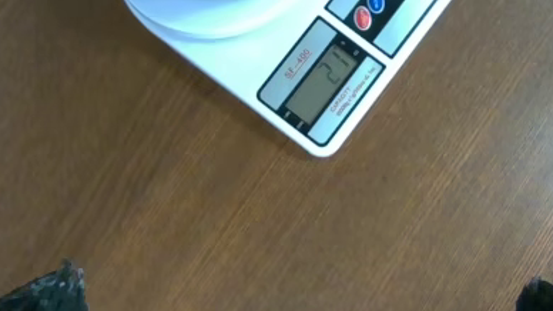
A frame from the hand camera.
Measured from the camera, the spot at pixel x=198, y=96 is 326 millimetres away.
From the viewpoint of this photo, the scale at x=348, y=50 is 297 millimetres away.
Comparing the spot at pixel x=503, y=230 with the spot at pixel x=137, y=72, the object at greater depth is the spot at pixel x=137, y=72.
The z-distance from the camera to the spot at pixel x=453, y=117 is 300 millimetres.
